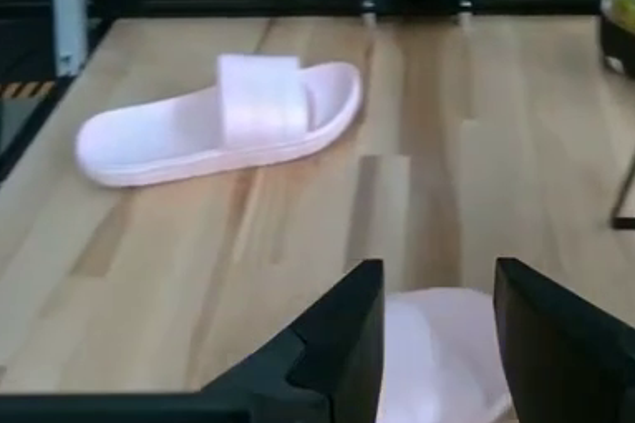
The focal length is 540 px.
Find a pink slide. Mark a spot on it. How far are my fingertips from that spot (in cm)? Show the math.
Where the fingertips would meet: at (449, 280), depth ≈ 10.9 cm
Pink slide: at (277, 110), depth ≈ 44.9 cm
Forward = object depth - fingertip depth = 44.9 - 10.9 = 34.0 cm
Right of the fingertips ≈ -11.0 cm
Down from the fingertips ≈ -8.4 cm
Straight-line distance = √(forward² + right² + down²) = √(34.0² + (-11.0)² + (-8.4)²) = 36.7 cm
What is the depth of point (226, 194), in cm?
45.0
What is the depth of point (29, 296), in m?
0.393
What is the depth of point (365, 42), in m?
0.584
